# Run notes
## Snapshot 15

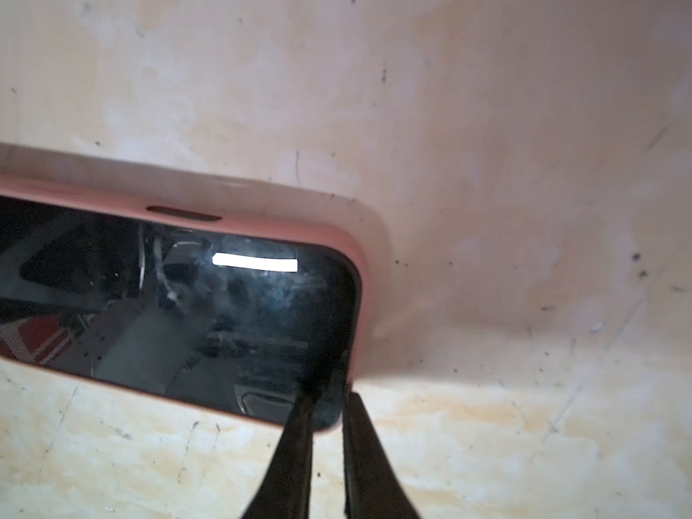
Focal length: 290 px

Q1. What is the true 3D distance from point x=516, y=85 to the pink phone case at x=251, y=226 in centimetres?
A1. 7.0 cm

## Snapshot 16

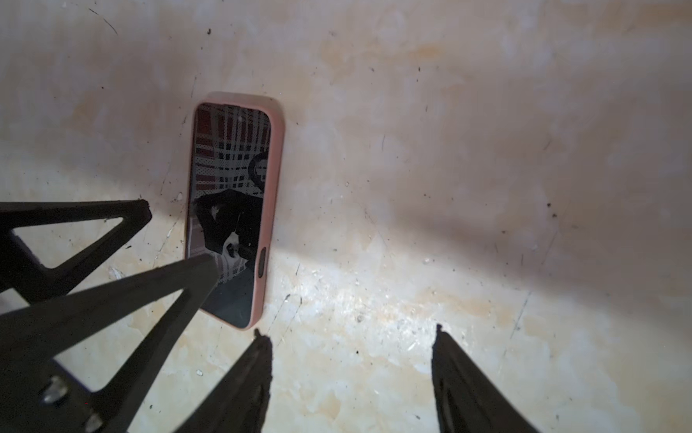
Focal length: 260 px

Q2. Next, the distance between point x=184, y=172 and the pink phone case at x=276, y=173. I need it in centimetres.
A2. 9.0 cm

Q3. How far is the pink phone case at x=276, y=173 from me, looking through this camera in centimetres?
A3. 17.9 cm

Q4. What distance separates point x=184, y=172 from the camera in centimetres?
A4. 21.4 cm

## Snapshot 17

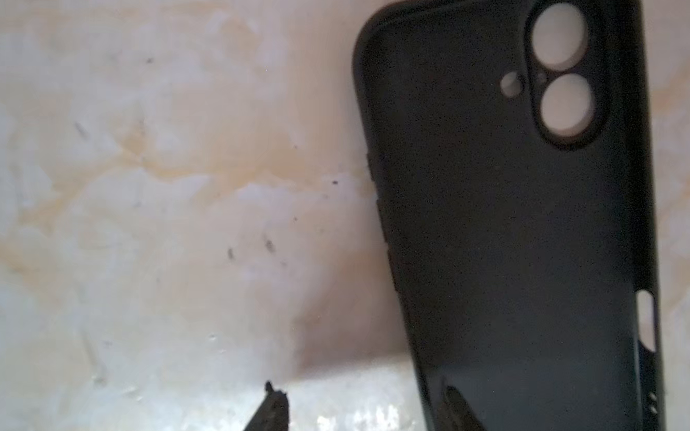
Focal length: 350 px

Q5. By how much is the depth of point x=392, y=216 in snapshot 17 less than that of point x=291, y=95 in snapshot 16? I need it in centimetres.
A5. 7.0 cm

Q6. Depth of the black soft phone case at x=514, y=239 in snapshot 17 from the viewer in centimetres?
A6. 9.9 cm

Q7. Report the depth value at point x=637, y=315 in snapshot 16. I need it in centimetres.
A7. 11.7 cm

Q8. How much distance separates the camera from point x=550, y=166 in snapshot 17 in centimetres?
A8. 9.7 cm

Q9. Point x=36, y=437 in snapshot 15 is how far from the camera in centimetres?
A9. 14.9 cm

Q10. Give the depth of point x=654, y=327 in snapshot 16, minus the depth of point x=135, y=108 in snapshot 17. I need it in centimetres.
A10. 2.0 cm

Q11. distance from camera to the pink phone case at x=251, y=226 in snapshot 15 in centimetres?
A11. 7.9 cm

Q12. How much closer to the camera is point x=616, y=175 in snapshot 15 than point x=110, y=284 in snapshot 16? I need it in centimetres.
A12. 3.2 cm

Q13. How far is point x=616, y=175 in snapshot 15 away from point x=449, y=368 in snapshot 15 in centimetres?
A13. 6.5 cm

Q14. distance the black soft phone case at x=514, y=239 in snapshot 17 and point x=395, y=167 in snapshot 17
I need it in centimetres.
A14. 4.0 cm

